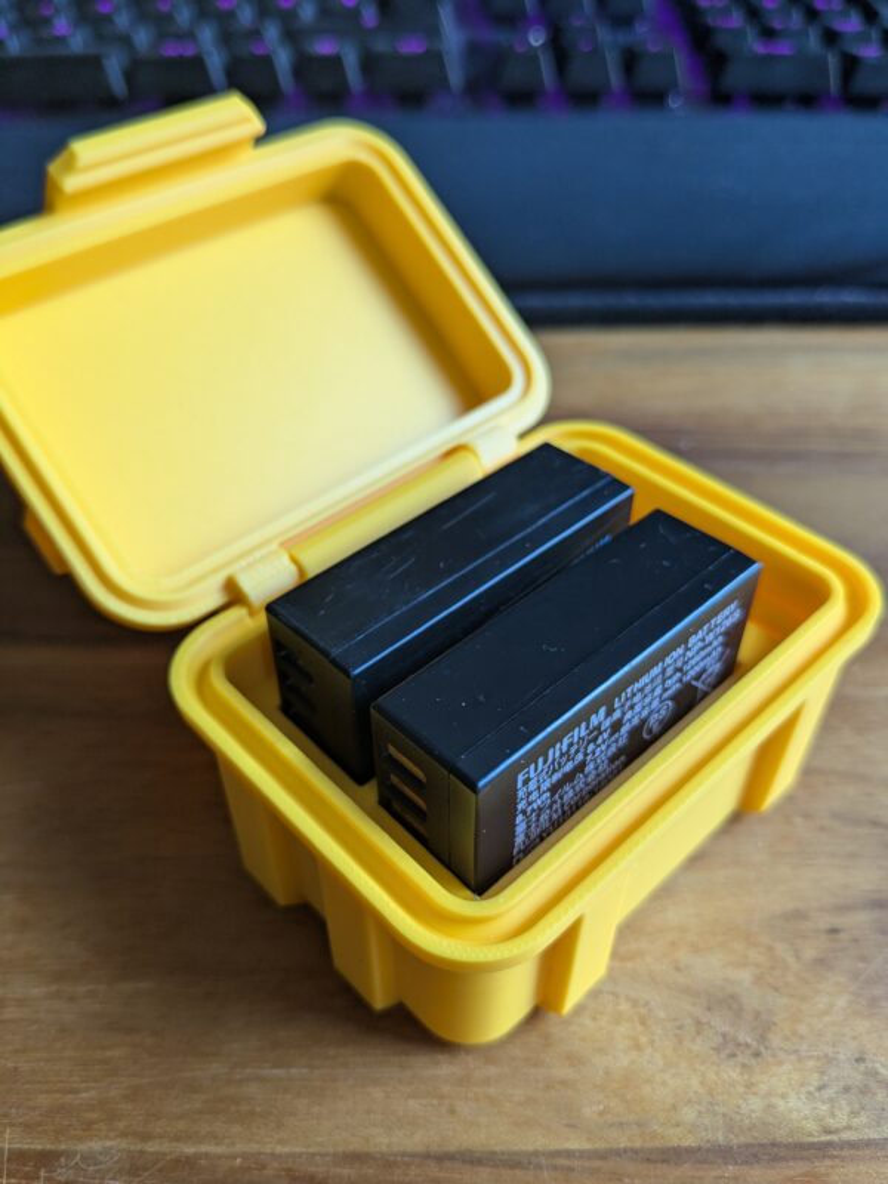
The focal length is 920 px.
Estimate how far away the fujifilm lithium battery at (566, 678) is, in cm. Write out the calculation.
Opposite edges: (400, 826), (722, 543)
True size ≈ 5.2 cm
Size in pixels = √((722 − 400)² + (826 − 543)²) = 429 px
Distance from the camera = focal length × true size / size in pixels = 920 × 5.2 / 429 = 11.2 cm
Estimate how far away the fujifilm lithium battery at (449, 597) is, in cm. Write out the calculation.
Opposite edges: (294, 724), (567, 453)
True size ≈ 5.1 cm
Size in pixels = √((567 − 294)² + (724 − 453)²) = 385 px
Distance from the camera = focal length × true size / size in pixels = 920 × 5.1 / 385 = 12.2 cm
